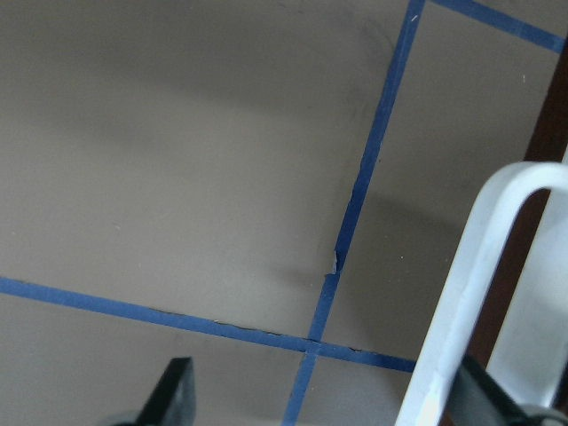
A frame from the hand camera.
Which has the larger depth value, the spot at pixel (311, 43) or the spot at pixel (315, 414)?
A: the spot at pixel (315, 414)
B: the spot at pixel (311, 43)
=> A
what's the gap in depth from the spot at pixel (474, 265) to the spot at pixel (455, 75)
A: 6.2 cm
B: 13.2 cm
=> B
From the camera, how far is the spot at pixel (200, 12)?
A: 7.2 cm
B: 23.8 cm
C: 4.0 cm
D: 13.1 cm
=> B
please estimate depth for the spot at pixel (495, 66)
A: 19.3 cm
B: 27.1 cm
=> B
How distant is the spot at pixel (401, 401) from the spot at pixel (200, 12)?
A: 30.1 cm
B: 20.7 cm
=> A
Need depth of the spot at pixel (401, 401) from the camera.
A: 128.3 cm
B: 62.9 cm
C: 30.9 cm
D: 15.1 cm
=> C
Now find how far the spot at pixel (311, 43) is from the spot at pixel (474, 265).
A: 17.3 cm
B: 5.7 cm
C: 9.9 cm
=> A
